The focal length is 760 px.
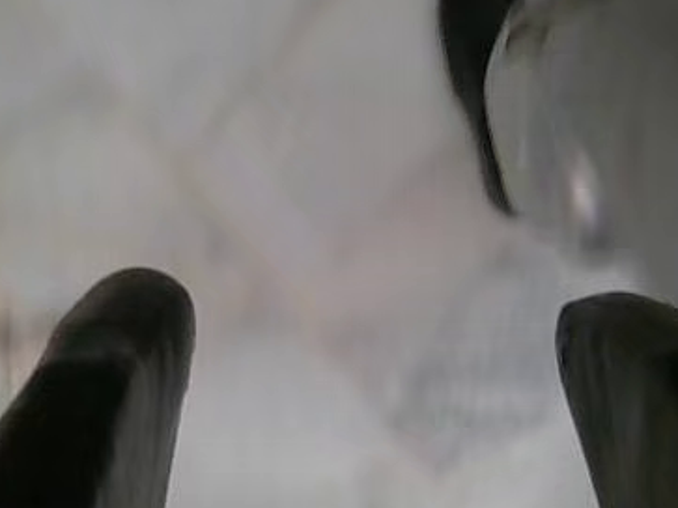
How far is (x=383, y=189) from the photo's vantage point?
618 mm

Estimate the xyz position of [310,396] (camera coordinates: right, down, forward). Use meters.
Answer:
(-0.025, 0.127, 0.668)

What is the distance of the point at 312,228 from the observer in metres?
0.629

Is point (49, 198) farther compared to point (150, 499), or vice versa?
point (49, 198)

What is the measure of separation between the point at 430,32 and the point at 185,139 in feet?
0.694

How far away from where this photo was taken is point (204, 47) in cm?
59.9

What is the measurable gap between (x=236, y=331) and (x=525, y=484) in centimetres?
29.6

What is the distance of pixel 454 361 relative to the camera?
0.653 meters

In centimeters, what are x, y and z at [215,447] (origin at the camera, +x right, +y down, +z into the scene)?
(-11.3, 17.7, 68.5)

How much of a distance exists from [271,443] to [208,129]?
28.5cm

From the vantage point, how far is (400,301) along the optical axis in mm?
641

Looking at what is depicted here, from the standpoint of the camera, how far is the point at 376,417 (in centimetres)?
67.0

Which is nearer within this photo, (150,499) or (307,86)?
(150,499)

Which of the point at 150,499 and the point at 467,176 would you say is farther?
the point at 467,176

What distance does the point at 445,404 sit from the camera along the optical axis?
0.664m

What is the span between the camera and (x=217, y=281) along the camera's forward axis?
2.114 ft

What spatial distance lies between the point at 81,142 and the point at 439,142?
0.293 m

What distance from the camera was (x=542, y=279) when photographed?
2.062 ft

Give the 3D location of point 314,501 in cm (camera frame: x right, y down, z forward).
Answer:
(-2.3, 23.0, 69.6)

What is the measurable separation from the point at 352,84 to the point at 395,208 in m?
0.104

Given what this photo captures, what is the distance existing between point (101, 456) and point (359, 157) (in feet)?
1.843
